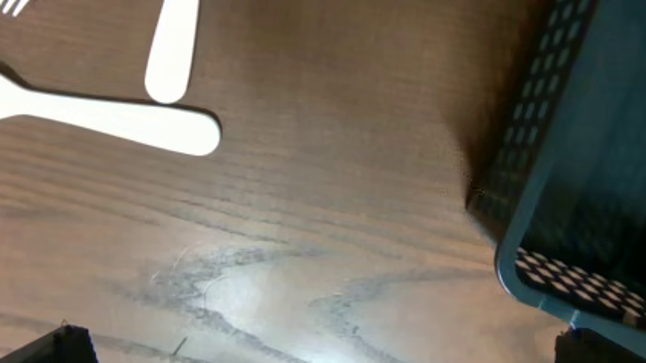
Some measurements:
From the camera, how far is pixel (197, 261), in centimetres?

27.7

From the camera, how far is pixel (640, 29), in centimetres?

27.2

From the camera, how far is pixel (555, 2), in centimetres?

25.6

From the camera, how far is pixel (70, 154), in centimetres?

26.5

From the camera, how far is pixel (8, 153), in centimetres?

26.3

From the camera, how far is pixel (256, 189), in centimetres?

27.4

